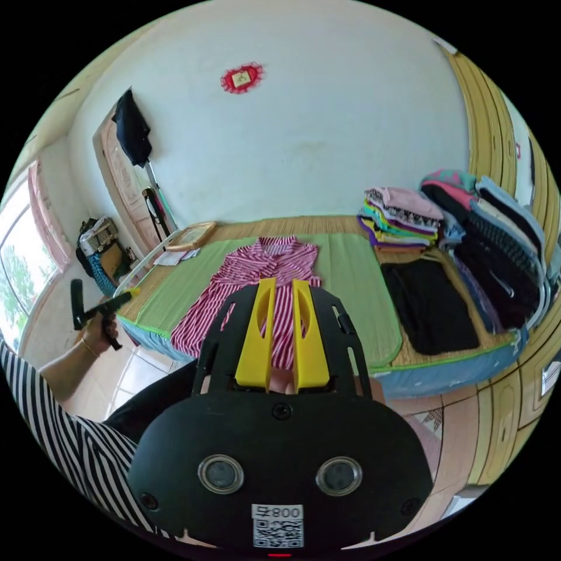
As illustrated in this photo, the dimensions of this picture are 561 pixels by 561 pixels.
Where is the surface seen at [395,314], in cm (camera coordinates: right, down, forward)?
(43.2, 11.7, 52.3)

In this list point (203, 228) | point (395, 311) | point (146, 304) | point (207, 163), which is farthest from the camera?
point (203, 228)

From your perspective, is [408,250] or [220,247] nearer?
[408,250]

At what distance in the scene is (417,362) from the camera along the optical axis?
14.73 inches

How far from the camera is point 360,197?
103.9 centimetres

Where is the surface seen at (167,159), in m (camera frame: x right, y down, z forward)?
(-1.044, -1.134, 1.004)

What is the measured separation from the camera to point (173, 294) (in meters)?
0.86

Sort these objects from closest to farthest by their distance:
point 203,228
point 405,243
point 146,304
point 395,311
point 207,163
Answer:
point 395,311 < point 405,243 < point 146,304 < point 207,163 < point 203,228

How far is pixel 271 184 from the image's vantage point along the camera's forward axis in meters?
1.12

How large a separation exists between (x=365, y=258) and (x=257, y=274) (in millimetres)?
571

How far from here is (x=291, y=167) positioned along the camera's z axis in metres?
0.99

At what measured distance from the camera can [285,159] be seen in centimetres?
96.1

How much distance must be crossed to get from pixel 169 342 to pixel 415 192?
163.7 centimetres

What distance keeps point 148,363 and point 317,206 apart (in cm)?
220.7

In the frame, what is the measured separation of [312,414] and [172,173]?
1.83 meters

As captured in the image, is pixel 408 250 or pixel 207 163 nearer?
pixel 408 250

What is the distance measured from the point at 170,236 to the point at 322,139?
5.050 ft

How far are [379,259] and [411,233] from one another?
0.23 meters

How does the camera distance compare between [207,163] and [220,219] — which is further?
[220,219]

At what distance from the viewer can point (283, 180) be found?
1080 millimetres

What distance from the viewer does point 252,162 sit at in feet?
3.31

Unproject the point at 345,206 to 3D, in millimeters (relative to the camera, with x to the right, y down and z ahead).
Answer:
(487, -592, 1120)

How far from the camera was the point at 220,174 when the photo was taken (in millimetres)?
1101
